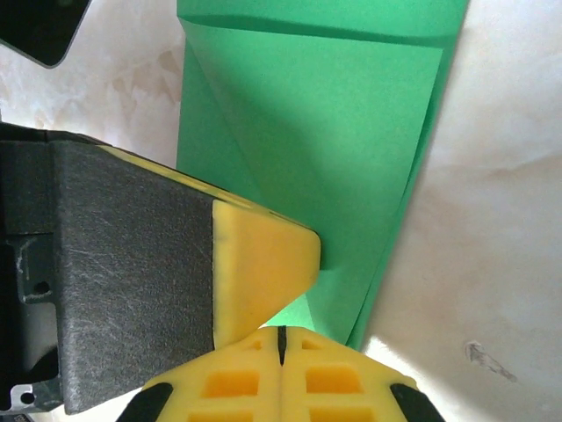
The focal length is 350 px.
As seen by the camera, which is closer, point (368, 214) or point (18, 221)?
point (18, 221)

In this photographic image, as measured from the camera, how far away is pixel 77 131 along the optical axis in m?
0.187

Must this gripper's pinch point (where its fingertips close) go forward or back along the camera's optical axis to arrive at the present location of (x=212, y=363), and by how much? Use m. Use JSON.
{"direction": "back", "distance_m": 0.021}

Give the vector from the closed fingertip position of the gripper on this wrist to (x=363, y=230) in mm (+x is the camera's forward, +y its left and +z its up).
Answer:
(3, -22, 31)

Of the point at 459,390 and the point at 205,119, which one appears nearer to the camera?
the point at 459,390

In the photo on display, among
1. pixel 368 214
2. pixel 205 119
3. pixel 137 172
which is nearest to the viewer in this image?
pixel 137 172

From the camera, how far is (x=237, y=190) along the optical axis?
0.402 ft

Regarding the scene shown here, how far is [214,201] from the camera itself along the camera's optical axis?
2.87 inches

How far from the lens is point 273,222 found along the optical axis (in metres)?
0.083

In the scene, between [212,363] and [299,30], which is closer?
[212,363]

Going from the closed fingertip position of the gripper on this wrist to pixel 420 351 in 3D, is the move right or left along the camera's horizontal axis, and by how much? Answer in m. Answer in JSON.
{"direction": "right", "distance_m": 0.037}

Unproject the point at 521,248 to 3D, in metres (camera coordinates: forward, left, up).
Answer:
(0.075, -0.053, -0.007)

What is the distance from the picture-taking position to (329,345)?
0.079m

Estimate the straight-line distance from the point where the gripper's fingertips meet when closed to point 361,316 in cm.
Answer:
2.4

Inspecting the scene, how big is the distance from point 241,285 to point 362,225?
3.9 centimetres

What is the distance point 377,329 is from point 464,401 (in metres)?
0.027

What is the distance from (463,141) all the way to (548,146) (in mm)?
16

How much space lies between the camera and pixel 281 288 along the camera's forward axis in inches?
3.48

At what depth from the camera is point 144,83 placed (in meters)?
0.146

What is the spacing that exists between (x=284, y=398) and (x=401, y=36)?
0.275 feet

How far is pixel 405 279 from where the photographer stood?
0.092 meters

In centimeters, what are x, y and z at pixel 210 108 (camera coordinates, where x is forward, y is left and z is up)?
(12.5, 2.6, 3.8)

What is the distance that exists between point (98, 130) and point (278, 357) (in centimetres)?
15.5

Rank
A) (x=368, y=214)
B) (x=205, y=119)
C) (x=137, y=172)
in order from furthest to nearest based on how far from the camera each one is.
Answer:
(x=205, y=119), (x=368, y=214), (x=137, y=172)

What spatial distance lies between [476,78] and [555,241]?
39mm

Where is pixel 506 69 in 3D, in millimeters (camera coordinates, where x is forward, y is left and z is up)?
(72, -48, 31)

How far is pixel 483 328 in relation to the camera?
0.082 meters
